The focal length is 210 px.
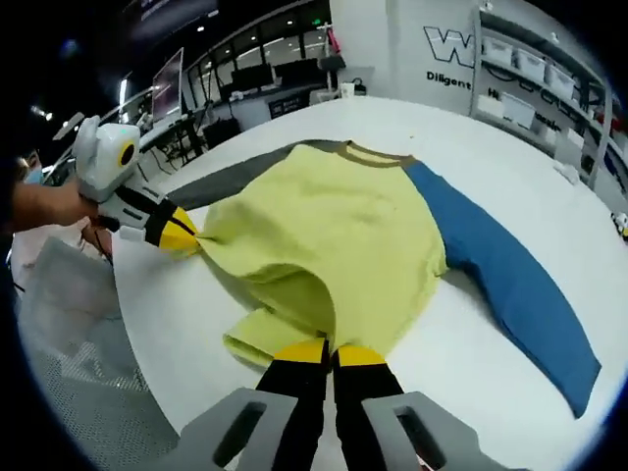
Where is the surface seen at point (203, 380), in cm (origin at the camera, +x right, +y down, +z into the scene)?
(-9.7, 10.8, 11.8)

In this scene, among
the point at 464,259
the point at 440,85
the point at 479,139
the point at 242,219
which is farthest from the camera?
the point at 440,85

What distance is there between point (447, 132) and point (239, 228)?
0.565 meters

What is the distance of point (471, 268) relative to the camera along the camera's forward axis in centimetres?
14.9

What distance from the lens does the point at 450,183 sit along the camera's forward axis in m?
0.264

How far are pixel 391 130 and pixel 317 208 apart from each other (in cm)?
36.2

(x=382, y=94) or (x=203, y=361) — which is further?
(x=382, y=94)

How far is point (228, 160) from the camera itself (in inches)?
15.58

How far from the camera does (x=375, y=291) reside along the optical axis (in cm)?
16.2

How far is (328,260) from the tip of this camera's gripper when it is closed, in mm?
66

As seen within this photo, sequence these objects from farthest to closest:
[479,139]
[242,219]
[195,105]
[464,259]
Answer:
[195,105] > [479,139] > [242,219] > [464,259]

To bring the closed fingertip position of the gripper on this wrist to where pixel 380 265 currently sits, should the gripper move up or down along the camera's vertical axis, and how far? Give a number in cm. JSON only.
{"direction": "up", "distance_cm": 3.7}

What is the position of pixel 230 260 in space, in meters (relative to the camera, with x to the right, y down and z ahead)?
(-0.089, 0.015, 0.180)

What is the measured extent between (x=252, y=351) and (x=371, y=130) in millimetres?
487

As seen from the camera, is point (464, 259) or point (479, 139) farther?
point (479, 139)

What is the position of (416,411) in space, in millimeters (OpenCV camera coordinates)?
(29, 53, 45)

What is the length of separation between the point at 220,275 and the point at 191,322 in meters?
0.057

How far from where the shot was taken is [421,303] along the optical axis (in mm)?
150

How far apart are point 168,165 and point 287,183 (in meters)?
4.045

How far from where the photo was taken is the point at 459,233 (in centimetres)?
19.3

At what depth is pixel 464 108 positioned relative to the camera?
1563 mm

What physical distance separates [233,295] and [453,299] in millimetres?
196

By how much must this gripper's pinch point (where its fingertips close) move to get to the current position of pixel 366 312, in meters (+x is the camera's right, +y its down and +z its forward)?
(0.020, -0.004, 0.021)

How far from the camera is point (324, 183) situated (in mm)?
255

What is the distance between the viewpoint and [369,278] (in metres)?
0.170

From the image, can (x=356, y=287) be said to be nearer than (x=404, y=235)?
Yes

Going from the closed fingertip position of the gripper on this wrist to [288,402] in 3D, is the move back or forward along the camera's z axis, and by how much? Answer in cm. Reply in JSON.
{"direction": "back", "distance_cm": 7.6}
